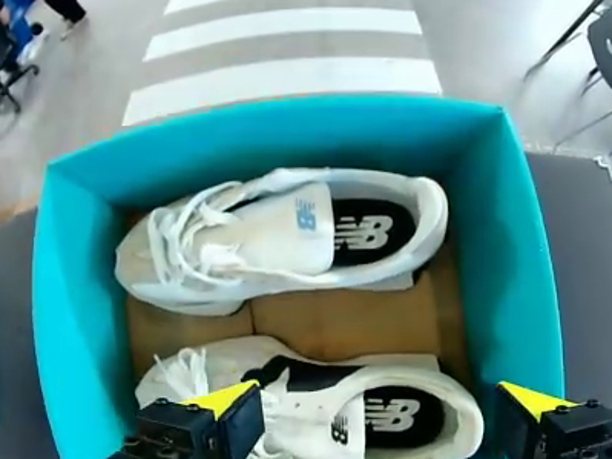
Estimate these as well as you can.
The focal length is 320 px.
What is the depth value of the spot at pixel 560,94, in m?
Roughly 1.292 meters.
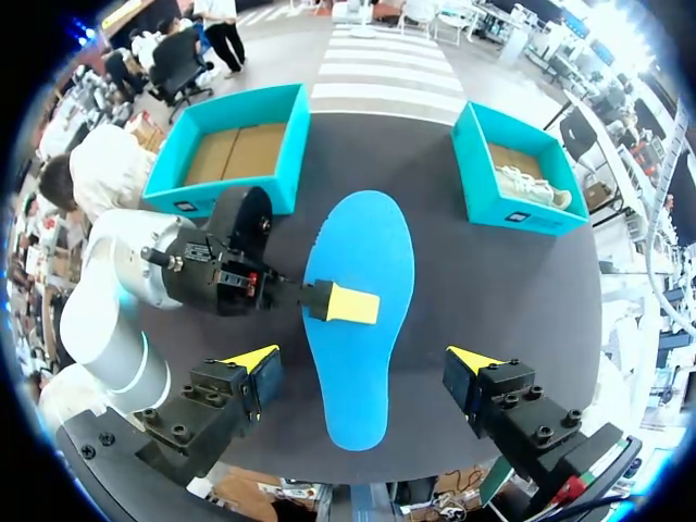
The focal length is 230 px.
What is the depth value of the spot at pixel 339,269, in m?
Roughly 0.181 meters.
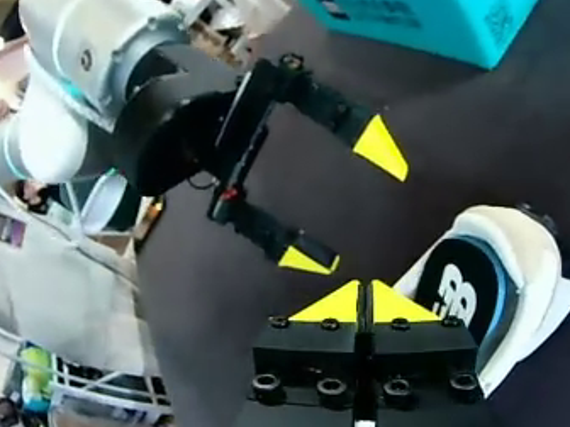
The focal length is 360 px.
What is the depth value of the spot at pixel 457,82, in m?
Roughly 0.330 meters.
